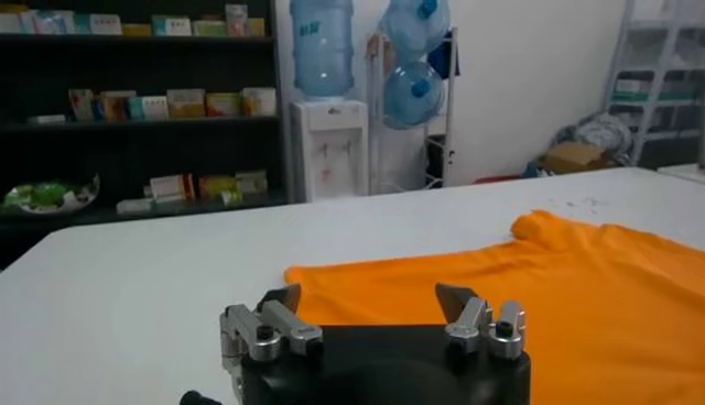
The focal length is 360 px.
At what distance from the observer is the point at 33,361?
0.316 m

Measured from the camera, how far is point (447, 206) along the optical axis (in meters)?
0.642

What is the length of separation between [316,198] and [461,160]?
1036 mm

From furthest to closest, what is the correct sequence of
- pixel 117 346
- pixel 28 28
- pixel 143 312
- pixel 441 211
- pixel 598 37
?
pixel 598 37, pixel 28 28, pixel 441 211, pixel 143 312, pixel 117 346

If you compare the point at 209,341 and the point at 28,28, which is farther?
the point at 28,28

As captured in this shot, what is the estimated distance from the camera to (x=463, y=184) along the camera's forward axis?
7.502ft

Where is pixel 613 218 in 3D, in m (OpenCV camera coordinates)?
(0.419, 0.020, 0.583)

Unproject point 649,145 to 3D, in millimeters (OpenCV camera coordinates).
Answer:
(1882, -385, 2294)

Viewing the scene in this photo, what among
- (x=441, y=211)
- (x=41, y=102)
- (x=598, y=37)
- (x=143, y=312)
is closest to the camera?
(x=143, y=312)

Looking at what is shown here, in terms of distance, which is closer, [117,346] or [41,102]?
[117,346]

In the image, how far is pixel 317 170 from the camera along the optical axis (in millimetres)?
1594

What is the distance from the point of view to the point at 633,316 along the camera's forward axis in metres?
0.355

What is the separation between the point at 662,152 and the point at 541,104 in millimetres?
896

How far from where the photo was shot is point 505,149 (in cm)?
228.2

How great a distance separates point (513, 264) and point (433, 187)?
1542mm

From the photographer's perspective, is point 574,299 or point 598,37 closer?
point 574,299

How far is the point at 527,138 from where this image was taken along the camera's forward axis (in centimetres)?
230.3

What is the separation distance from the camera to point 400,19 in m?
1.440

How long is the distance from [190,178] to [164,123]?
0.311 m

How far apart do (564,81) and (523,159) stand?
52.5 centimetres

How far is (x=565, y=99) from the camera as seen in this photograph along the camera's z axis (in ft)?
7.525

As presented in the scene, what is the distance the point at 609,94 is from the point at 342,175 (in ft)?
6.508

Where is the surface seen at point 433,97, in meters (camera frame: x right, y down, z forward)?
(0.336, -0.469, 1.564)
